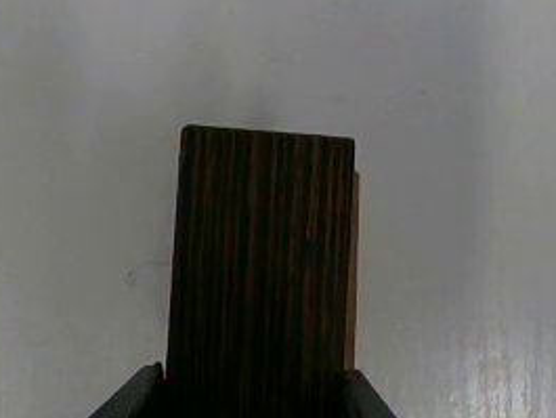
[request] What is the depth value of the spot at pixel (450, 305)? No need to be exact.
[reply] 229 mm
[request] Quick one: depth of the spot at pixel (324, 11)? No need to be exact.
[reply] 235 mm
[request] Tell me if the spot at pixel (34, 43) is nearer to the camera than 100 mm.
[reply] No
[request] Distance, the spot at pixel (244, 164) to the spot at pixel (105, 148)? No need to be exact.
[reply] 101 mm
